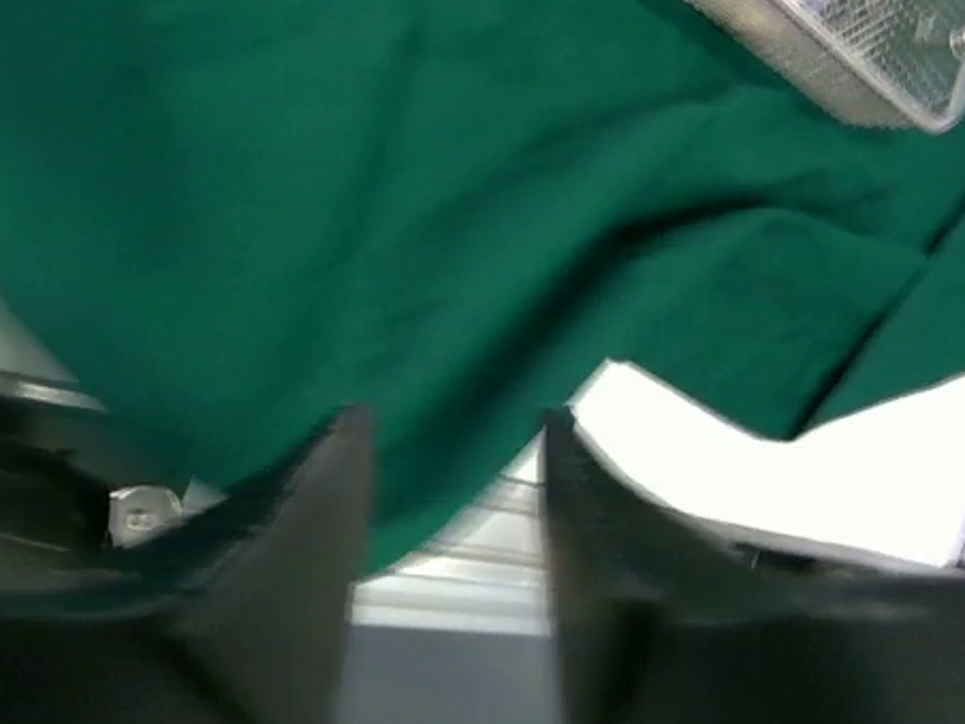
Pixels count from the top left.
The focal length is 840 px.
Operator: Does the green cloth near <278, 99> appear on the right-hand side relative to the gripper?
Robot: no
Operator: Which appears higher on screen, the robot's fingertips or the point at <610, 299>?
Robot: the point at <610, 299>
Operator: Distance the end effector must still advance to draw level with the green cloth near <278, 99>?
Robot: 8.2 inches
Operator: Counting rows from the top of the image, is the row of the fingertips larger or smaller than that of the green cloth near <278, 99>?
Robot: larger
